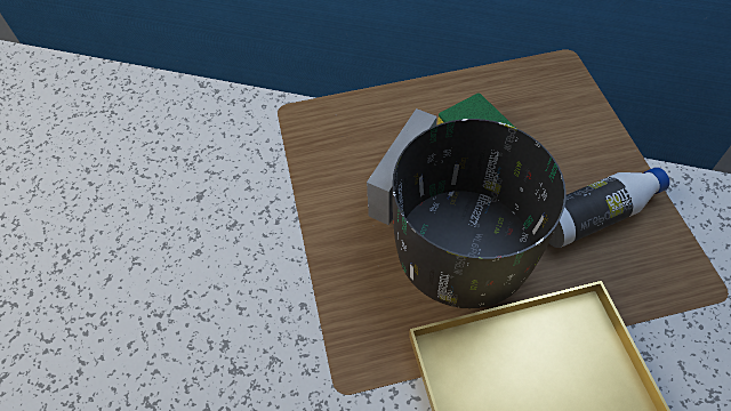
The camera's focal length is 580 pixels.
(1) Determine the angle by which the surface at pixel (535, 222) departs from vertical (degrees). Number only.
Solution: 5
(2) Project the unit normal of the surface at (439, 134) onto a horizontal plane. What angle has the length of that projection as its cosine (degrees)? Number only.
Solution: 0
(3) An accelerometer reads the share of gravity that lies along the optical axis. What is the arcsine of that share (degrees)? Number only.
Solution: 56
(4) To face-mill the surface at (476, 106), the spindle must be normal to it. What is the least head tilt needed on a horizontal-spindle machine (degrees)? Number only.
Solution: 90
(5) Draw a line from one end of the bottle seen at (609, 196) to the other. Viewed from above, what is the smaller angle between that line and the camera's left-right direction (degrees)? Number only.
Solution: 24
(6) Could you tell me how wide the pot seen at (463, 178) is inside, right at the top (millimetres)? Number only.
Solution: 167
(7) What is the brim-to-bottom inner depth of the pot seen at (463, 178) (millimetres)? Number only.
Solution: 125
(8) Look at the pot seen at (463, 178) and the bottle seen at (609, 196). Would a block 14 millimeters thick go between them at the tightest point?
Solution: no
